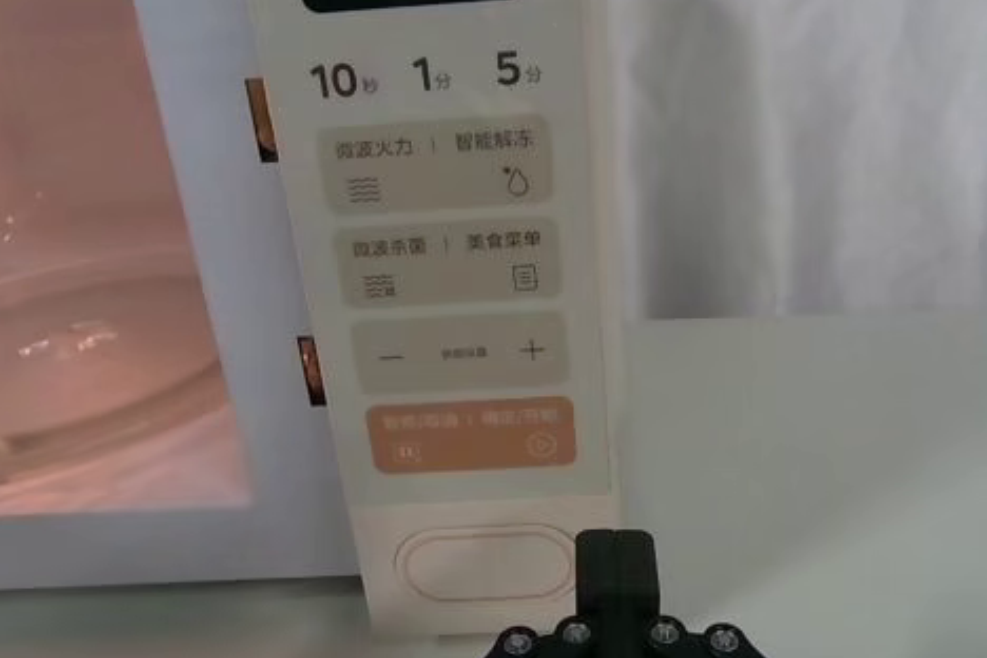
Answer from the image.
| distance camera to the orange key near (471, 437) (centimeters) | 23.6 |
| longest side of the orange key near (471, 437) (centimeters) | 5.8 |
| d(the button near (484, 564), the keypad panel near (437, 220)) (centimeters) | 11.1 |
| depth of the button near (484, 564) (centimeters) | 25.3 |
